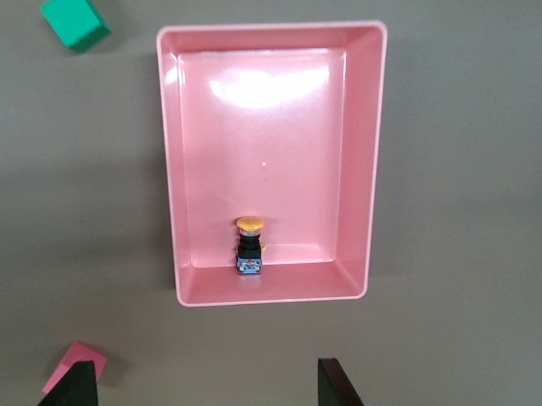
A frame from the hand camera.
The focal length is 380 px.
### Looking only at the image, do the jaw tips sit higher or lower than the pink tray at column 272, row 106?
Lower

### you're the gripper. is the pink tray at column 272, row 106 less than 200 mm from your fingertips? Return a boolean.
False

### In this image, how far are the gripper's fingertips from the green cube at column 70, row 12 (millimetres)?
Approx. 428 mm

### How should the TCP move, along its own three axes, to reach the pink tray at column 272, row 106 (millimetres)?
68 mm to the right, 180 mm up and 359 mm forward

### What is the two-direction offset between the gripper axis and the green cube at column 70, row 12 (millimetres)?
167 mm to the left and 269 mm up

